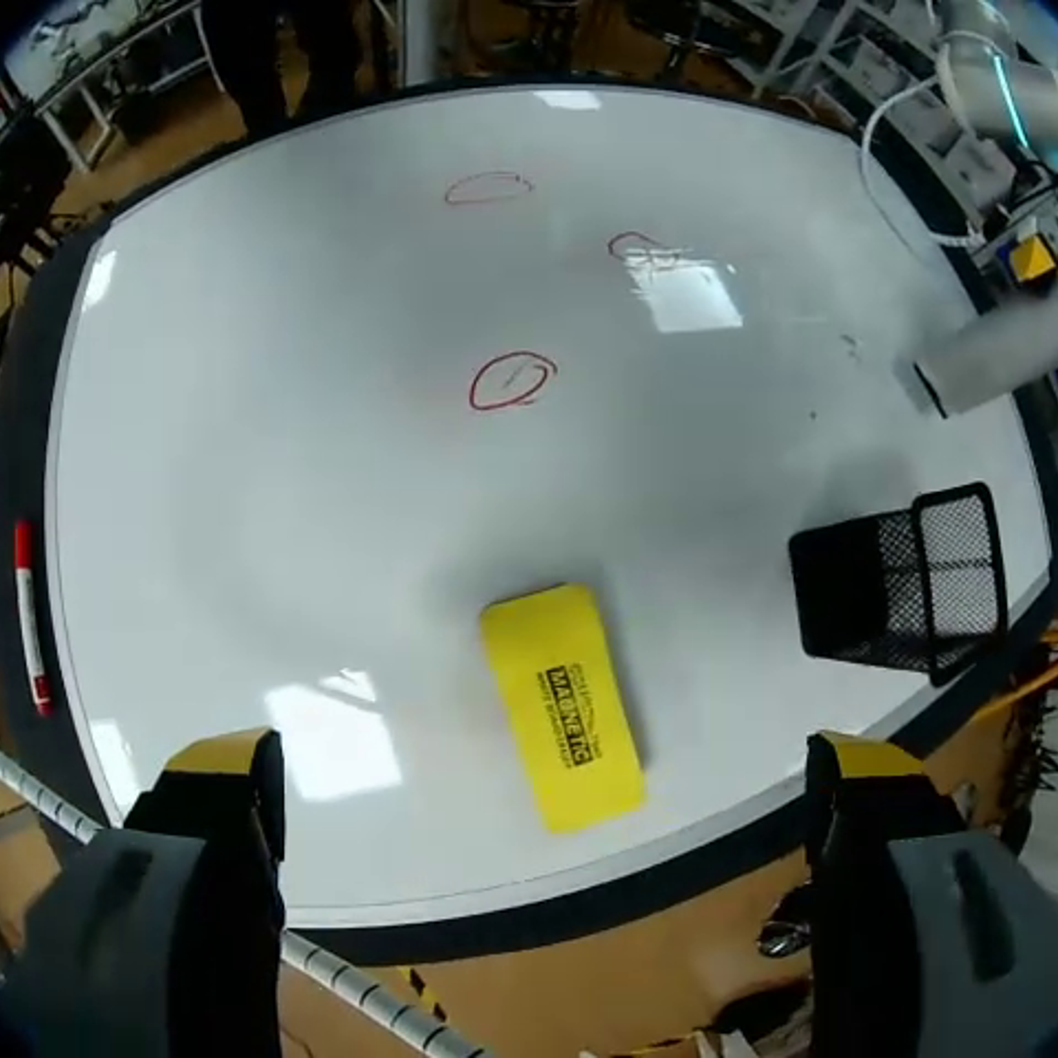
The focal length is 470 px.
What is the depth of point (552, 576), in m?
0.218
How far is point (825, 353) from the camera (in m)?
0.255
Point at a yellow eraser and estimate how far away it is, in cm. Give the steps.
Location: (545, 640)
Edge pixels: (511, 723), (617, 693)
Size in the image = √((617 - 511)² + (723 - 693)²) = 110 px
Real size ≈ 4.7 cm
Depth = focal length · real size / size in the image = 470 · 4.7 / 110 = 20.1 cm
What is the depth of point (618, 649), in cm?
21.8
